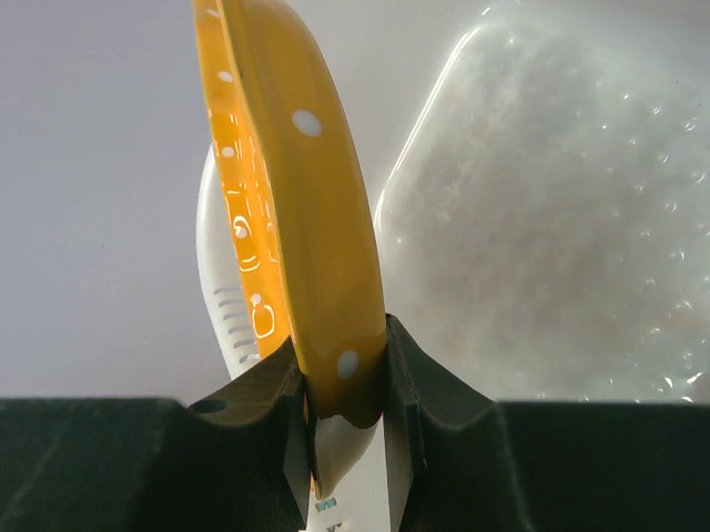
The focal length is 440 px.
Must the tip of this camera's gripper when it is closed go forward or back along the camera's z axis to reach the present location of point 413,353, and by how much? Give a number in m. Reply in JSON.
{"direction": "back", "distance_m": 0.041}

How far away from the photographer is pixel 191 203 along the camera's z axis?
41.4 centimetres

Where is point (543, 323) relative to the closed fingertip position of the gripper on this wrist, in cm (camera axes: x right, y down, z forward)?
(11.4, 1.2, 11.1)

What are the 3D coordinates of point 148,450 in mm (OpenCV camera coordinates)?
(-16, 14, 34)

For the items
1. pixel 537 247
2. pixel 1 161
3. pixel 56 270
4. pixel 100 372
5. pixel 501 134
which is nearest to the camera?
pixel 537 247

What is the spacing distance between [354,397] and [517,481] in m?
0.081

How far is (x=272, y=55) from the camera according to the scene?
0.319ft

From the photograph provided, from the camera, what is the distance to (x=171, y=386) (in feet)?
1.929

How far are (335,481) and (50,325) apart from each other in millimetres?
431

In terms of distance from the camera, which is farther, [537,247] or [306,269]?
[537,247]

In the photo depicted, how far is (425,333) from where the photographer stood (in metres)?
0.330

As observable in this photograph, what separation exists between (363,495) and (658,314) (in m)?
0.173

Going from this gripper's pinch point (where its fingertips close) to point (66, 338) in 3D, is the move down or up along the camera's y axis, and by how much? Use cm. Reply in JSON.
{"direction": "down", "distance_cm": 5.2}

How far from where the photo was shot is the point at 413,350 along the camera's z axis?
10.9 centimetres

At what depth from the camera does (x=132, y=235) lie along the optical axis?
40.8cm

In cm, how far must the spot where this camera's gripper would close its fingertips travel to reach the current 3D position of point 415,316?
19.6

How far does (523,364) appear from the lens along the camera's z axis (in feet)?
0.880

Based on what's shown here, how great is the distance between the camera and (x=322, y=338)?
0.101 meters

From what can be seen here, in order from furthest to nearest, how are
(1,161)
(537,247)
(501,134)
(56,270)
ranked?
1. (56,270)
2. (1,161)
3. (501,134)
4. (537,247)

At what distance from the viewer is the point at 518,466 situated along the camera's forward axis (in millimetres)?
34

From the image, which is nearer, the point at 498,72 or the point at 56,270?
the point at 498,72

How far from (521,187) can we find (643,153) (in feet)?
0.221

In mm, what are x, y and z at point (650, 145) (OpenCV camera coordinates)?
(150, -64, 219)

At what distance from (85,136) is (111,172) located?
0.115 feet

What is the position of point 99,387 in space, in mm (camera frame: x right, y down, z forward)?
(-311, 142, 525)

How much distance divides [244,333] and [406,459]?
221 mm

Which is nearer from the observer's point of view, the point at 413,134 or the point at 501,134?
the point at 501,134
